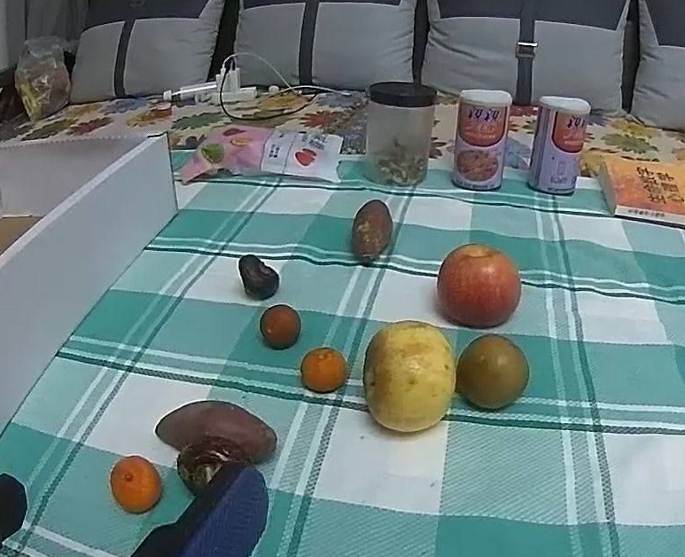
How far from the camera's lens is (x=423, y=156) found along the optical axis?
67.8cm

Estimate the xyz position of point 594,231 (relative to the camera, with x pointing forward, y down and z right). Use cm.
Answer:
(56.7, -5.6, 28.0)

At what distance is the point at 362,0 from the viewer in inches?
53.68

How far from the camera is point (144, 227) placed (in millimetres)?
573

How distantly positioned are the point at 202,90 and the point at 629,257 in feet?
4.23

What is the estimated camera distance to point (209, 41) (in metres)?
1.55

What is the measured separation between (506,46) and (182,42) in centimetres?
95.4

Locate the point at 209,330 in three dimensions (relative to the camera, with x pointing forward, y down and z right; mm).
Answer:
(447, 41, -112)

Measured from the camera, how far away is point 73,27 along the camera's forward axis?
1.71 metres

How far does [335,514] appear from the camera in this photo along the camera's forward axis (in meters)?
0.29

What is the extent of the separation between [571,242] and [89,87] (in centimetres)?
162.4

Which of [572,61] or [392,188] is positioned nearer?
[392,188]

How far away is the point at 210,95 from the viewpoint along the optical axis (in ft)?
4.76

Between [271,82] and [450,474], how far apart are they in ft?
4.54

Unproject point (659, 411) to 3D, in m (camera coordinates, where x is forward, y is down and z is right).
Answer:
(0.330, 0.095, 0.221)

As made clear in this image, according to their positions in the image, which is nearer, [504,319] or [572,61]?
[504,319]

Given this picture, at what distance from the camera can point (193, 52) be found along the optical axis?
1535mm

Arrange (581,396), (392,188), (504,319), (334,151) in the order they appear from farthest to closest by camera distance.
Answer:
(334,151)
(392,188)
(504,319)
(581,396)

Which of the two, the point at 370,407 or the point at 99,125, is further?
the point at 99,125

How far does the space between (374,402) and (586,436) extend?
0.463ft

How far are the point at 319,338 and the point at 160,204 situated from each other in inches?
11.50

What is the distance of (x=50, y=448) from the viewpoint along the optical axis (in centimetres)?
34.1

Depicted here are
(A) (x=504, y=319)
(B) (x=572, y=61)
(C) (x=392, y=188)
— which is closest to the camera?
(A) (x=504, y=319)
